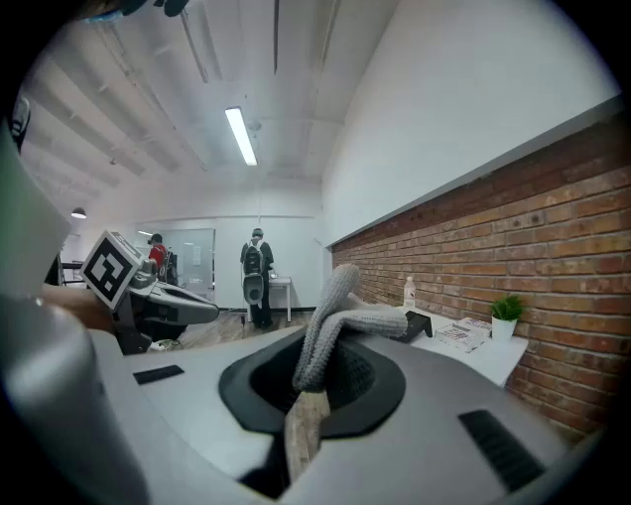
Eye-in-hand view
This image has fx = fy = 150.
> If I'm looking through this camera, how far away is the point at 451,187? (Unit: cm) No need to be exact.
The camera is 55 cm from the point at 451,187.
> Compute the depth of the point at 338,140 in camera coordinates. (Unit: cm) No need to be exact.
210 cm or so.
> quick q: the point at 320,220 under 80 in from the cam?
No.
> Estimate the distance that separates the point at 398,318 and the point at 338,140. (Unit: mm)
Just about 2764 mm.
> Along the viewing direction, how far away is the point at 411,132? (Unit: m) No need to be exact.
0.68 m or so.
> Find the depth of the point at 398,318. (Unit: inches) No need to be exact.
4 in.
